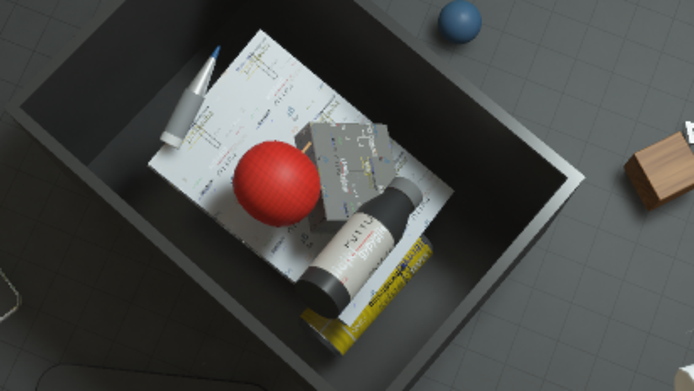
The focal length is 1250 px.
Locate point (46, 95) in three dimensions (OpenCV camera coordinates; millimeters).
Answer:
(-243, -81, 1010)

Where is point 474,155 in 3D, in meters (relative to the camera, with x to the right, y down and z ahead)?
(0.114, -0.035, 1.110)

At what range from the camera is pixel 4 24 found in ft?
4.052

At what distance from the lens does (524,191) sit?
1.084m

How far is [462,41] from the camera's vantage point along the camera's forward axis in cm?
120.0

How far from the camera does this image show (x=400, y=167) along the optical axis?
3.591ft

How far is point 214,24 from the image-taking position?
1208 millimetres

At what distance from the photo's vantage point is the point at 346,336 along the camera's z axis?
1113mm

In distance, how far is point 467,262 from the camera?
3.849 feet

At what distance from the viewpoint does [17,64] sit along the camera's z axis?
122.5cm

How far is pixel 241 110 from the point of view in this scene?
1071 mm

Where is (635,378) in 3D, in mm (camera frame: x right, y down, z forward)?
(267, 169, 1150)
